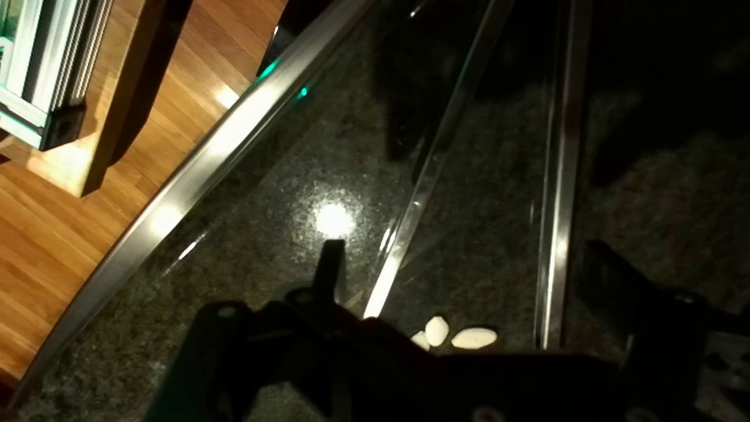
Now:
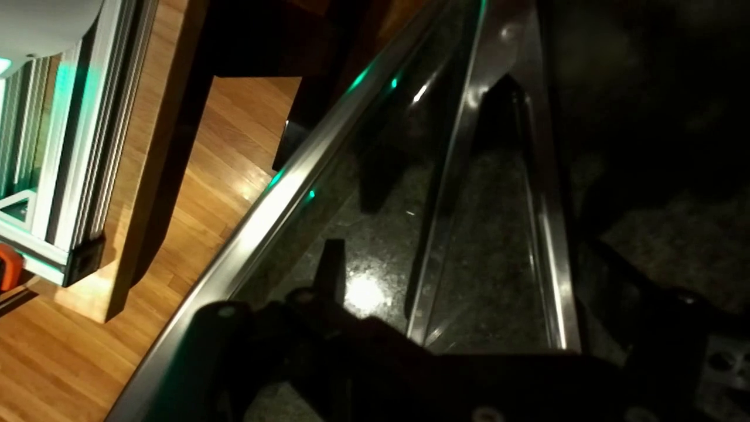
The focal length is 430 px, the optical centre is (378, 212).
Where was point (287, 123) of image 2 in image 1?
[276, 29]
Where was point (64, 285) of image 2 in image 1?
[41, 148]
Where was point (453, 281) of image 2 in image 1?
[459, 164]
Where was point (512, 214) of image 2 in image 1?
[529, 102]
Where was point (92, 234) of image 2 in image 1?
[73, 100]
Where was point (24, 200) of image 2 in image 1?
[1, 49]
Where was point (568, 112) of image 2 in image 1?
[605, 0]
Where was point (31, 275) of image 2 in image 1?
[5, 135]
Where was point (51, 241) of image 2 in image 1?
[29, 99]
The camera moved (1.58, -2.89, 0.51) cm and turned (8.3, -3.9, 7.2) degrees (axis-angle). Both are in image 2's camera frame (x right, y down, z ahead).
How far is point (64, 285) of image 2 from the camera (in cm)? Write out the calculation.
In image 1: (41, 148)
Lens distortion: small
With the camera's turn undone = (41, 148) rotated by (-8.3, 3.9, -7.2) degrees = (86, 251)
Shift in y = 251 − 285 = -34 px
Pixels from centre = 251 − 212 = 39 px
Depth = (focal length × move down − pixels from centre × move ahead) / shift = (430 × (-2.89) − 39 × 0.51) / (-34) = (-1242.7 − 19.89) / (-34) = -1262.59 / (-34) = 37.1 cm
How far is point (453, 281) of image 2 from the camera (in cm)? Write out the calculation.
In image 1: (459, 164)
Lens distortion: small
With the camera's turn undone = (459, 164) rotated by (-8.3, 3.9, -7.2) degrees = (486, 214)
Shift in y = 214 − 281 = -67 px
Pixels from centre = 214 − 212 = 2 px
Depth = (focal length × move down − pixels from centre × move ahead) / shift = (430 × (-2.89) − 2 × 0.51) / (-67) = (-1242.7 − 1.02) / (-67) = -1243.72 / (-67) = 18.6 cm
